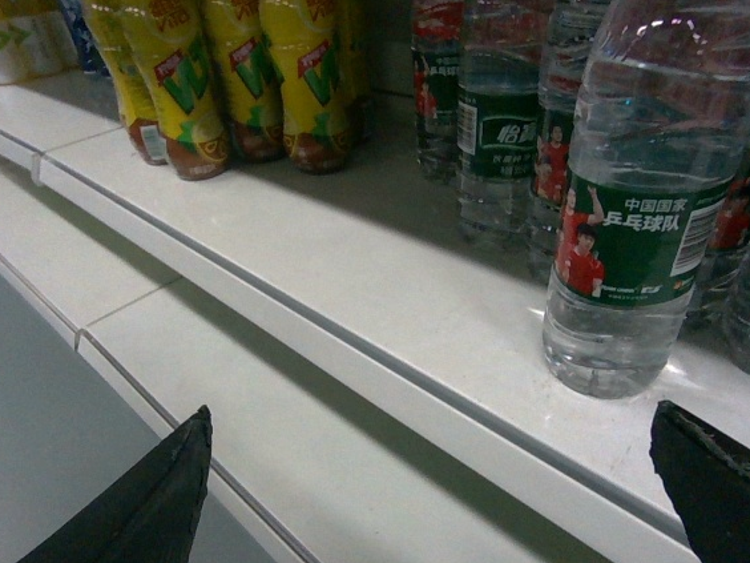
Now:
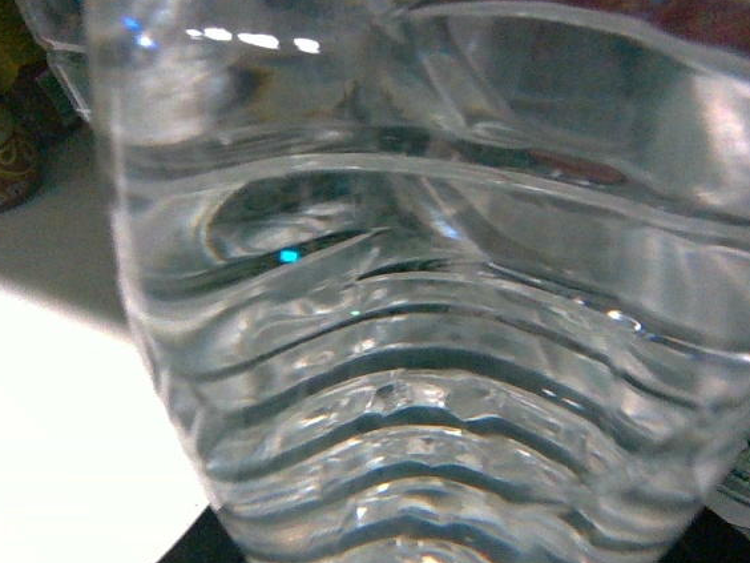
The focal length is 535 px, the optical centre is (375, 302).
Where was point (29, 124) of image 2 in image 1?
[353, 128]
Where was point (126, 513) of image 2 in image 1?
[400, 315]
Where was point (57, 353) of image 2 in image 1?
[358, 243]
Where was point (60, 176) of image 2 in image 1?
[359, 163]
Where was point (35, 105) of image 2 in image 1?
[359, 118]
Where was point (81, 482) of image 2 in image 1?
[373, 298]
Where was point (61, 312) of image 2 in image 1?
[360, 225]
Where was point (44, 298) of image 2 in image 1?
[349, 218]
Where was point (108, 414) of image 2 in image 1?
[389, 273]
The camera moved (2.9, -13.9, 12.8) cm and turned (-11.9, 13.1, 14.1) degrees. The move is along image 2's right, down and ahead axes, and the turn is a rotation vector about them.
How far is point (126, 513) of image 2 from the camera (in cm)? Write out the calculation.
Match in image 1: (400, 315)
Lens distortion: small
Without the rotation = (400, 315) rotated by (11.9, -13.1, -14.1) degrees = (265, 211)
Shift in y = 211 - 513 = -302 px
Pixels from centre = 211 - 302 = -91 px
Depth = (focal length * move down - pixels from centre * move ahead) / shift = (535 * (-13.9) - (-91) * 12.8) / (-302) = (-7436.5 - (-1164.8)) / (-302) = -6271.7 / (-302) = 20.8 cm
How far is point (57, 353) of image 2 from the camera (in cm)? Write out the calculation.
Match in image 1: (358, 243)
Lens distortion: small
Without the rotation = (358, 243) rotated by (11.9, -13.1, -14.1) degrees = (200, 145)
Shift in y = 145 - 353 = -208 px
Pixels from centre = 145 - 302 = -157 px
Depth = (focal length * move down - pixels from centre * move ahead) / shift = (535 * (-13.9) - (-157) * 12.8) / (-208) = (-7436.5 - (-2009.6)) / (-208) = -5426.9 / (-208) = 26.1 cm
